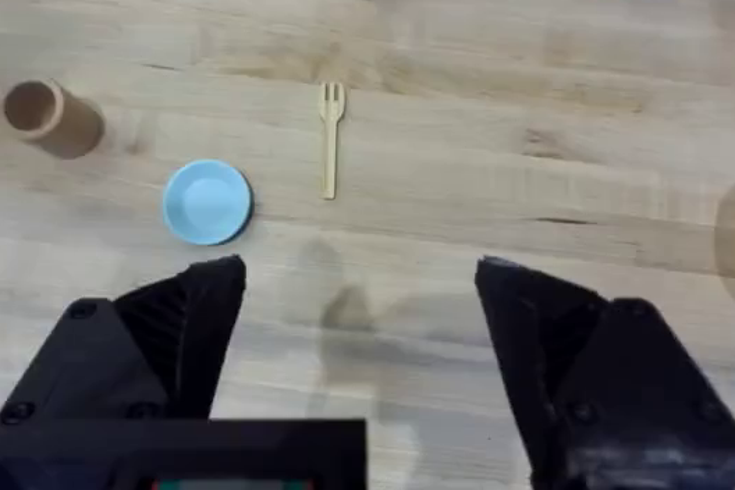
Question: How wide is the tan cup located at x=50, y=120 from the gripper's point of view in centimetres? No need to be exact. Reply in plain English.
Answer: Edge to edge, the tan cup located at x=50, y=120 spans 5 centimeters.

Question: narrower than 10 centimeters, the light-blue plate located at x=208, y=195? Yes or no?
Answer: Yes.

